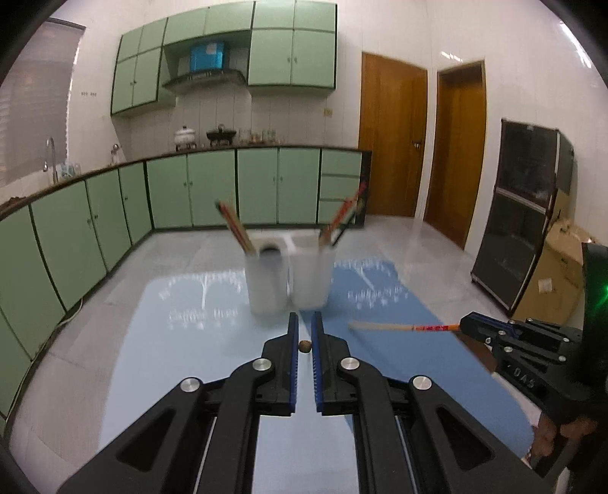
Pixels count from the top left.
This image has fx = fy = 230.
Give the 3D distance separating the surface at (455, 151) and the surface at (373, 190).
116 cm
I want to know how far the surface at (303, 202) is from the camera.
Estimated at 209 cm.
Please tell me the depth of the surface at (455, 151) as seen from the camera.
Its depth is about 208 cm.
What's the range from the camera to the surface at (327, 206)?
Close to 212 cm.
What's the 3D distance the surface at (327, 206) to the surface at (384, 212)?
Looks like 103 cm.
